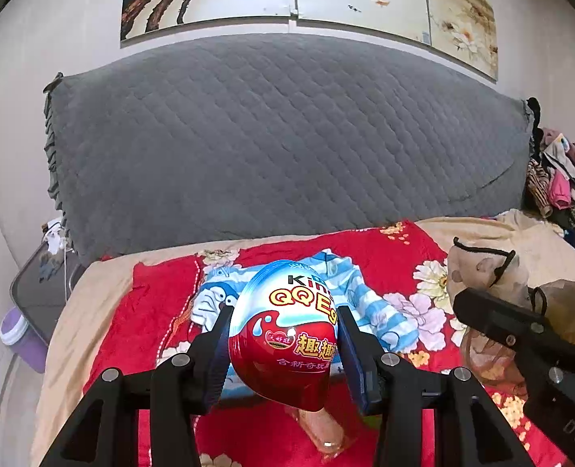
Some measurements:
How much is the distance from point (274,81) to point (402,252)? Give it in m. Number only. 0.553
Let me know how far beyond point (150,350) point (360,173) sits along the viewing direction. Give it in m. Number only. 0.354
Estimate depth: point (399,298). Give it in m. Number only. 0.468
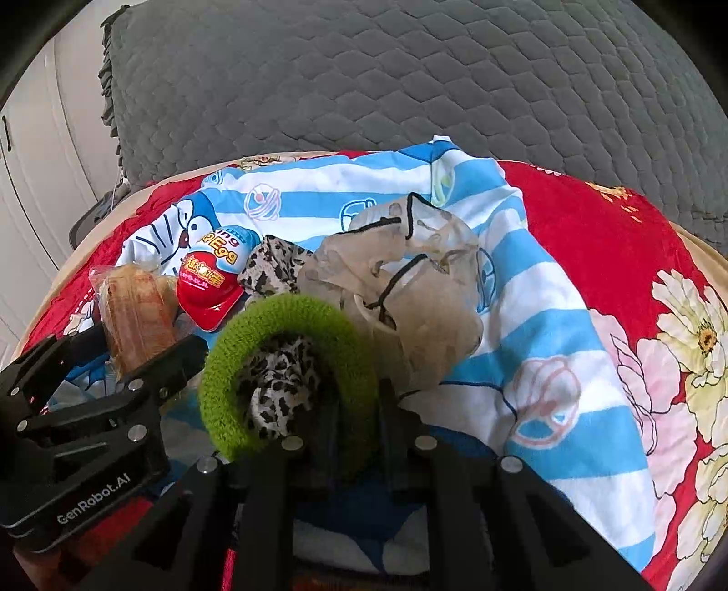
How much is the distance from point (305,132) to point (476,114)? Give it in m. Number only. 0.273
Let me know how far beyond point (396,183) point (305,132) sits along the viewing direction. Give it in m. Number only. 0.189
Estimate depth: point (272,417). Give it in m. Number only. 0.105
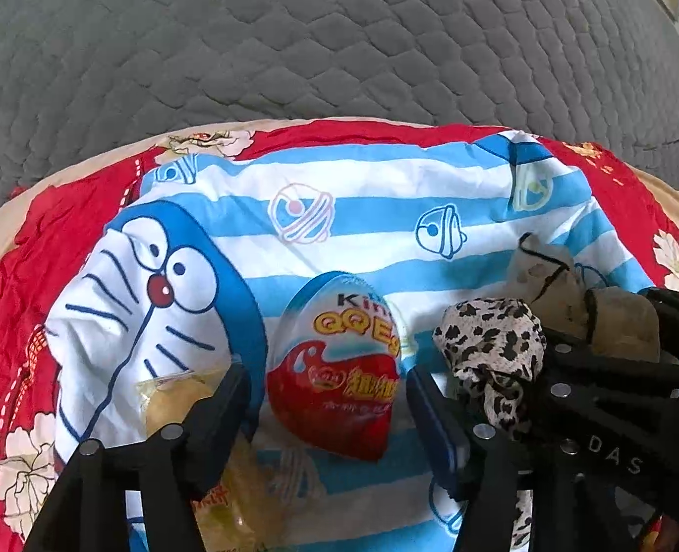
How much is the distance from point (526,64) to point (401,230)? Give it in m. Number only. 0.407
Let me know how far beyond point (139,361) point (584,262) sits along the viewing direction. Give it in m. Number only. 0.021
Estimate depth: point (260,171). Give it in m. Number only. 0.160
